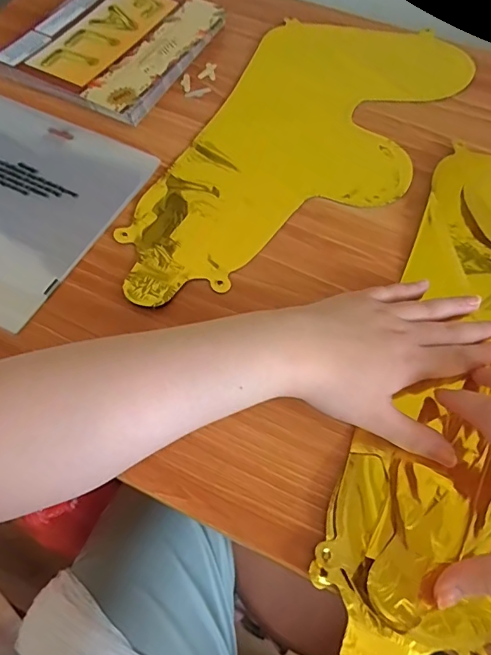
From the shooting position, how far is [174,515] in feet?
1.593

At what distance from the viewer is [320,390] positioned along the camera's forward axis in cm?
28.6

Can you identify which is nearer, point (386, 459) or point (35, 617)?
point (386, 459)

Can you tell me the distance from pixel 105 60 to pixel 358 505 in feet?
1.502

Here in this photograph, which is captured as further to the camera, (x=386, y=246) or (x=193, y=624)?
(x=193, y=624)

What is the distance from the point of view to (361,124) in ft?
1.462

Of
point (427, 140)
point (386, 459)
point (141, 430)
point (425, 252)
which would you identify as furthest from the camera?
point (427, 140)

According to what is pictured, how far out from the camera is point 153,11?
492 mm

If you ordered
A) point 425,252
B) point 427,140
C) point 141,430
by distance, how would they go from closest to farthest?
point 141,430 < point 425,252 < point 427,140

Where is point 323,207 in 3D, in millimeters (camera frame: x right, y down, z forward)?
(68, -104, 403)

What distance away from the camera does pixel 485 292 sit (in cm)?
35.9

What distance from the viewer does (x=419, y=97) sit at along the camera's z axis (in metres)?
0.465

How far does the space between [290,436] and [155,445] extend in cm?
9.1

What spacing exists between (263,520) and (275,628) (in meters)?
0.315

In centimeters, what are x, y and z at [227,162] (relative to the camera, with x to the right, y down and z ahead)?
(-1.6, -15.0, 42.2)

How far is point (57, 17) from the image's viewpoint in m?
0.481

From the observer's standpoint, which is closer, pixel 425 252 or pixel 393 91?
pixel 425 252

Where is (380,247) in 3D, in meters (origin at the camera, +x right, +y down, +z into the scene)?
(0.111, -0.066, 0.384)

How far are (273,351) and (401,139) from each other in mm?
278

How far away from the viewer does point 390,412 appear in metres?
0.295

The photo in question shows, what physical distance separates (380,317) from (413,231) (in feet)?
0.361

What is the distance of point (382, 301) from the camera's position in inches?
13.22

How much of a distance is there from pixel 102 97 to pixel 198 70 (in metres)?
0.108
